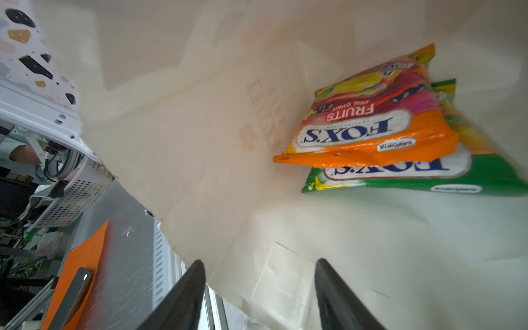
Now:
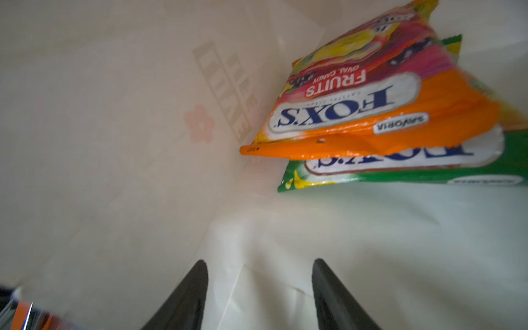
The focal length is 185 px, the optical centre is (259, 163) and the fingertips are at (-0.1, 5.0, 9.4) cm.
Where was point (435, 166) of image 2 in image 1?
[421, 176]
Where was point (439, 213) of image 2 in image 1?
[427, 213]
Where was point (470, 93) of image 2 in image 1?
[443, 127]
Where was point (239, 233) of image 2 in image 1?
[272, 220]
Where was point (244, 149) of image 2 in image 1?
[276, 158]
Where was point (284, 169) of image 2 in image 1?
[307, 175]
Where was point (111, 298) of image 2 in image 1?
[193, 245]
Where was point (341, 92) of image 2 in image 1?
[354, 119]
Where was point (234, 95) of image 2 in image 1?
[270, 117]
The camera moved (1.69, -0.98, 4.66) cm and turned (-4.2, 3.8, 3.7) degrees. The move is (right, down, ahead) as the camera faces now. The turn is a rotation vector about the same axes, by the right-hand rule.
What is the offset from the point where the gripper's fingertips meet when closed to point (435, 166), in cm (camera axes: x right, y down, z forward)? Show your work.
In image 1: (421, 176)
Lens distortion: small
With the camera's turn undone = (421, 176) rotated by (4.2, -3.8, -3.7) degrees = (400, 153)
Parallax in x = 400 - 435 = -35 px
Pixels from centre = 400 - 259 = 141 px
Depth = (focal length · move right - pixels from centre · move ahead) / parallax = (185 · 1.69 - 141 · 4.66) / (-35) = (312.65 - 657.06) / (-35) = -344.41 / (-35) = 9.8 cm
Right of the camera = (x - centre x) · depth / focal length = (435 - 259) · 9.8 / 185 = 9.3 cm
Down from the camera = (y - centre y) · depth / focal length = (166 - 163) · 9.8 / 185 = 0.2 cm
From the fingertips = (right, down, depth) - fingertips = (9.3, 0.2, 9.8) - (-0.1, 5.0, 9.4) = (9.4, -4.8, 0.4) cm
If I closed now, would that point be between the fingertips? no
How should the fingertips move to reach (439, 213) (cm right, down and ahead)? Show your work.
In image 1: (427, 213)
Lens distortion: small
With the camera's turn undone = (427, 213) rotated by (4.2, -3.8, -3.7) degrees = (406, 187)
Parallax in x = 406 - 439 = -33 px
Pixels from centre = 406 - 259 = 147 px
Depth = (focal length · move right - pixels from centre · move ahead) / parallax = (185 · 1.69 - 147 · 4.66) / (-33) = (312.65 - 685.02) / (-33) = -372.37 / (-33) = 11.3 cm
Right of the camera ≈ 11.0 cm
Down from the camera ≈ 2.9 cm
From the fingertips = (right, down, depth) - fingertips = (11.0, 2.9, 11.3) - (-0.1, 5.0, 9.4) = (11.1, -2.1, 1.9) cm
If I closed now, would that point be between the fingertips? no
